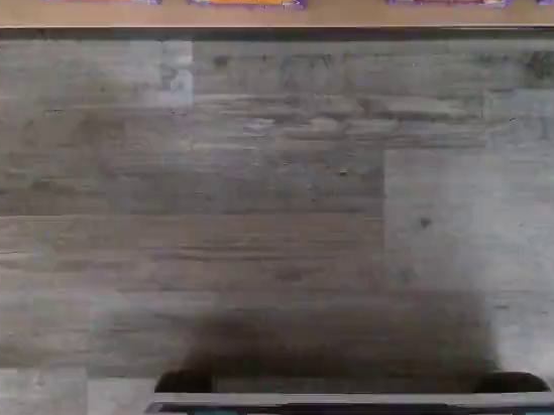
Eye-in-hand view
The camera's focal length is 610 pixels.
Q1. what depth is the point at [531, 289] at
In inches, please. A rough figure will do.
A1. 31 in

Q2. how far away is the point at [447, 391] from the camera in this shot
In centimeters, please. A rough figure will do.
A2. 78 cm

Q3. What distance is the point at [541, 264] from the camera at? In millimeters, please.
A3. 778 mm

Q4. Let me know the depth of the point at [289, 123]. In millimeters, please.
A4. 792 mm

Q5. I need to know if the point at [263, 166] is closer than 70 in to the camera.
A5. yes

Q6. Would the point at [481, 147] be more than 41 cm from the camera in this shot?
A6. yes

